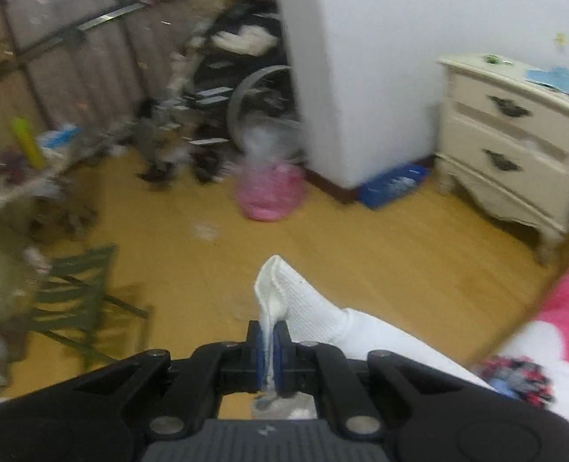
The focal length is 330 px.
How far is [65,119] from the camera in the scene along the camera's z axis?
2.273 meters

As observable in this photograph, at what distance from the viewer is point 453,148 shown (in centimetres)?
108.9

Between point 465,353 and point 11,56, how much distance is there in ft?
10.999

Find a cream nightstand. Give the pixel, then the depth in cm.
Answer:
(517, 142), 82.1 cm

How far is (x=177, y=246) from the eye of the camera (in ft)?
4.125

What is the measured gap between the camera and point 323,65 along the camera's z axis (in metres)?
1.029

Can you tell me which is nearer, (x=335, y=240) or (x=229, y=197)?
(x=335, y=240)

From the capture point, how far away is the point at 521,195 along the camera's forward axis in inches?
34.66

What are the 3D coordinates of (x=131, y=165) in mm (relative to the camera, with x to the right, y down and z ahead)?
(-986, -439, 1977)

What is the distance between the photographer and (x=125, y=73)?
2331 millimetres

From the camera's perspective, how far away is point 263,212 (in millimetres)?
1275

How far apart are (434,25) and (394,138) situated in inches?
19.80

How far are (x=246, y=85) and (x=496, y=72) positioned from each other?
0.992 metres

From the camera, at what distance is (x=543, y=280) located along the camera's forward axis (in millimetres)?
868

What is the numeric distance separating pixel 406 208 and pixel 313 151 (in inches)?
17.33

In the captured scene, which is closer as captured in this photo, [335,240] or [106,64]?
[335,240]

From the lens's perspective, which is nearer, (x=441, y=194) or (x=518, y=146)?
(x=518, y=146)

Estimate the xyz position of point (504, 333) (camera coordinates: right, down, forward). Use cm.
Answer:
(63.8, 27.9, 76.9)
